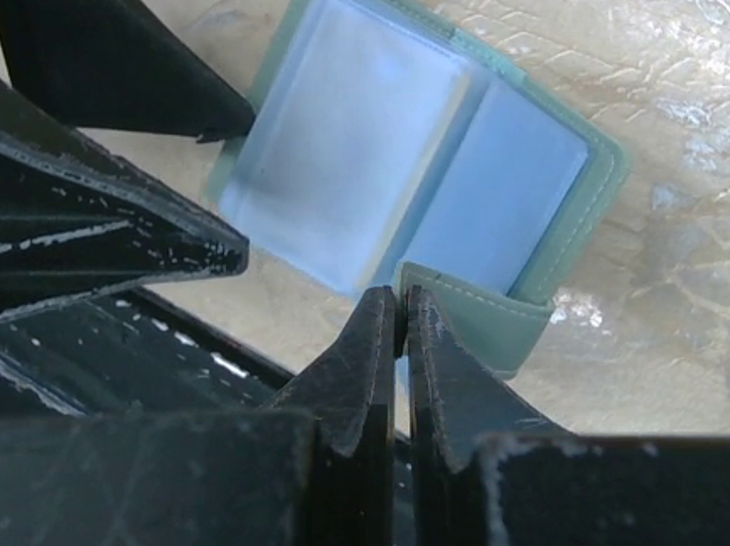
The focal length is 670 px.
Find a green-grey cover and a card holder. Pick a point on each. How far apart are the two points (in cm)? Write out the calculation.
Green-grey cover: pixel (499, 326), depth ~ 15.7 cm
Card holder: pixel (405, 160), depth ~ 22.0 cm
Difference in the image plane ~ 5.1 cm
Depth difference = 22.0 - 15.7 = 6.3 cm
Straight-line distance = sqrt(difference in the image plane**2 + depth difference**2) = sqrt(5.1**2 + 6.3**2) = 8.1 cm
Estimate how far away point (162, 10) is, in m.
0.259
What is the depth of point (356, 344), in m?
0.107
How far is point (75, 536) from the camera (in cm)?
3.0
